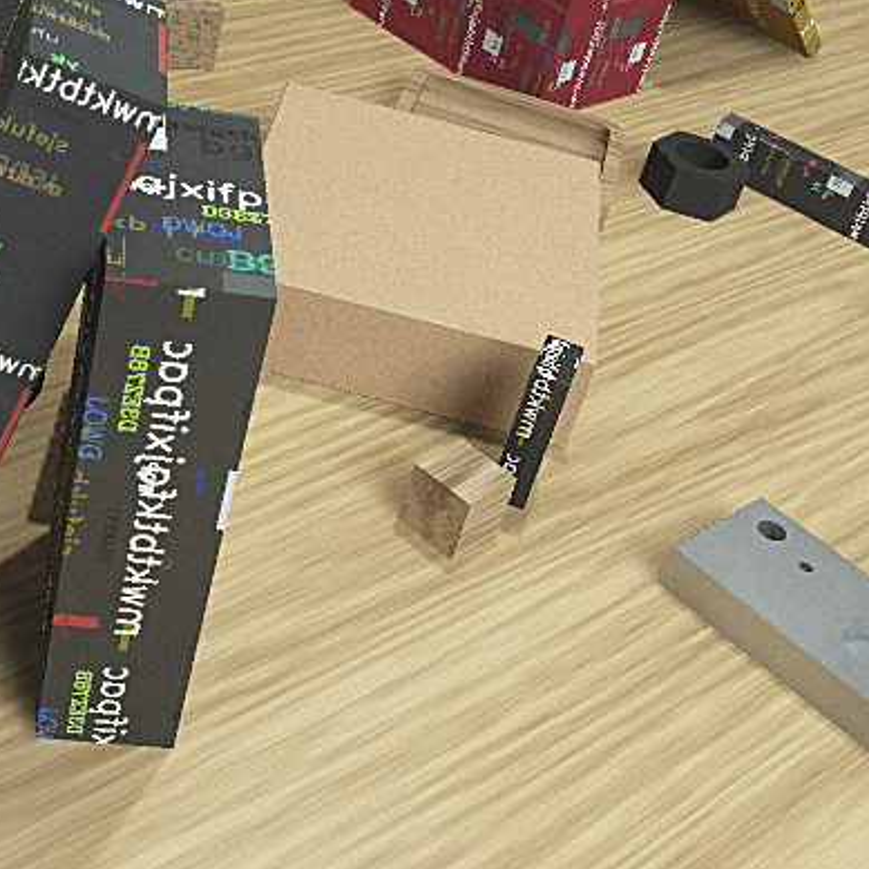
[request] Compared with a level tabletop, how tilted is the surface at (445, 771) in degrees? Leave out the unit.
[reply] 0
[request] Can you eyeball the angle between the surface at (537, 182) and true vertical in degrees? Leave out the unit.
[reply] 90
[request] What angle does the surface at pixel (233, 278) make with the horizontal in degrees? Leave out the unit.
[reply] 0
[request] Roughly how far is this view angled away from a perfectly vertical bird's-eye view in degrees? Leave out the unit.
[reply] 54
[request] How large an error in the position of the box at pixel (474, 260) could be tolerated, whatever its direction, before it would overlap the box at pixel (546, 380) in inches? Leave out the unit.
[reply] 0.5
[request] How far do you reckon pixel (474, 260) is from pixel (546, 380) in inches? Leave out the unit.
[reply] 3.5
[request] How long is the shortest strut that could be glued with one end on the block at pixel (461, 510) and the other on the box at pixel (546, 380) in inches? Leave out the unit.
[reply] 0.4
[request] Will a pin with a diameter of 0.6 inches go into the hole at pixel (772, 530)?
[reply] No
